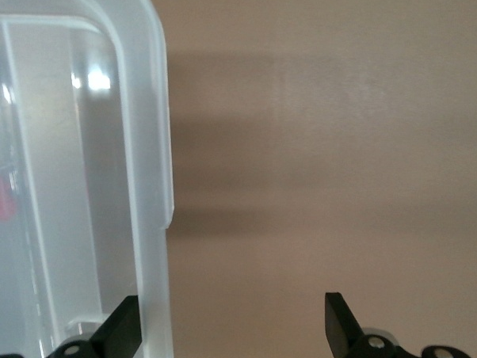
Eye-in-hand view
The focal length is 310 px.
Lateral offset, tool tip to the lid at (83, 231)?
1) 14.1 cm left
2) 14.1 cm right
1
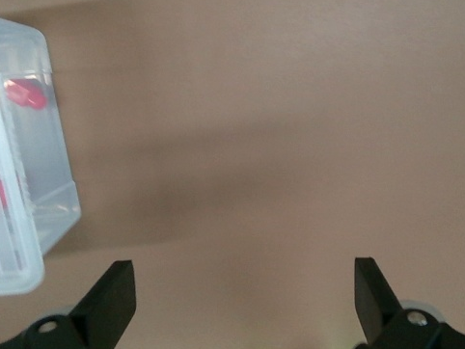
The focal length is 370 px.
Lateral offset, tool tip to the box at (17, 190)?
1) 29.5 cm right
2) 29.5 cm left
2
